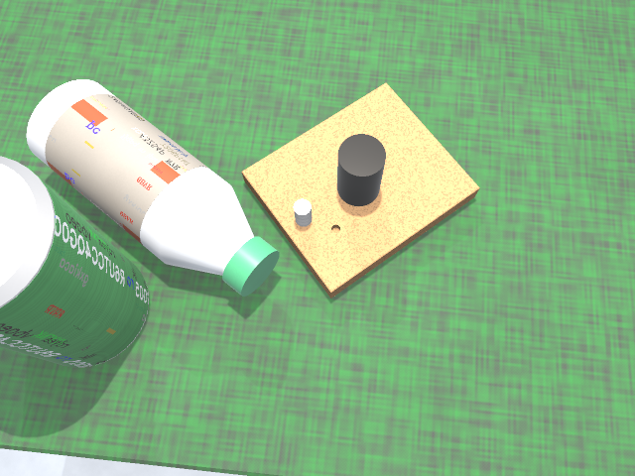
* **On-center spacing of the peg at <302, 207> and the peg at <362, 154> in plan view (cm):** 3.8
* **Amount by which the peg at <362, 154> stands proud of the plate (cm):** 3.9
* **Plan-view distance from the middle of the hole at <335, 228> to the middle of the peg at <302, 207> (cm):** 1.9
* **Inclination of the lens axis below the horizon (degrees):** 70
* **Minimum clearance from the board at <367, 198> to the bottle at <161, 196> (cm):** 1.4
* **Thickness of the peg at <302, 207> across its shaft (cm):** 1.0
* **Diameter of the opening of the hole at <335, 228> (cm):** 0.5
